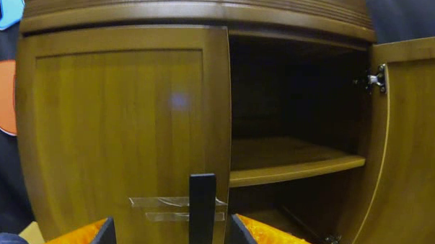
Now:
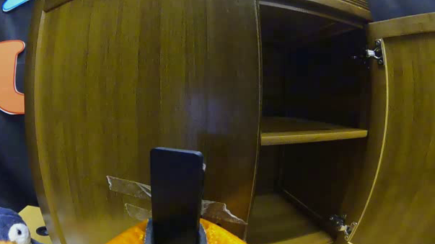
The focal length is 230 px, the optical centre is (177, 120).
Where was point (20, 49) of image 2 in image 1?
[15, 72]
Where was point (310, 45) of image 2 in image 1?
[309, 63]
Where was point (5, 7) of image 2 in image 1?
[0, 25]
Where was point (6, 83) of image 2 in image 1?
[5, 105]
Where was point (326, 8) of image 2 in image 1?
[325, 33]
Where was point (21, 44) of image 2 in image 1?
[15, 68]
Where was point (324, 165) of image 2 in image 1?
[321, 186]
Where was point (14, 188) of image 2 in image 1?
[18, 206]
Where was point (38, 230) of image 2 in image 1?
out of view
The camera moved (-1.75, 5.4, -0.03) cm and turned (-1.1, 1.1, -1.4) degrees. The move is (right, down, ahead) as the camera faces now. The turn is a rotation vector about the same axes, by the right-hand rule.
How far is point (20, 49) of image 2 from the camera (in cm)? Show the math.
Same point in image 1: (15, 72)
Lens distortion: too large to triangulate
Estimated depth ~ 61.4 cm
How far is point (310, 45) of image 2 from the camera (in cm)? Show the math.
Same point in image 1: (309, 63)
Lens distortion: too large to triangulate
Estimated depth ~ 46.6 cm
